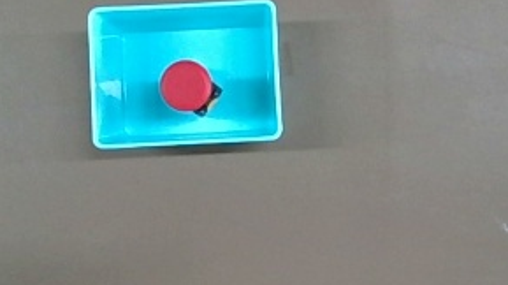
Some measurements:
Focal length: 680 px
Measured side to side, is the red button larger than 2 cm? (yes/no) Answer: Yes
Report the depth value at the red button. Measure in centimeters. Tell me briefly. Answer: 51.0 cm.
